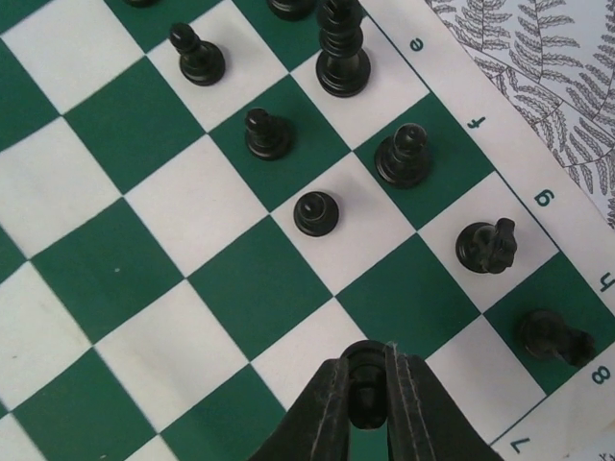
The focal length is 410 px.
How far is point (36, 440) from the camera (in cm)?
13.8
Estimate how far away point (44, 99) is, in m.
0.15
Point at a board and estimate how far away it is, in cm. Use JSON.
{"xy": [158, 309], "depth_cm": 14.2}
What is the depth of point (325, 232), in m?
0.14
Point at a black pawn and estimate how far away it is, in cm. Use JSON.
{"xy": [200, 57], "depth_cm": 13.7}
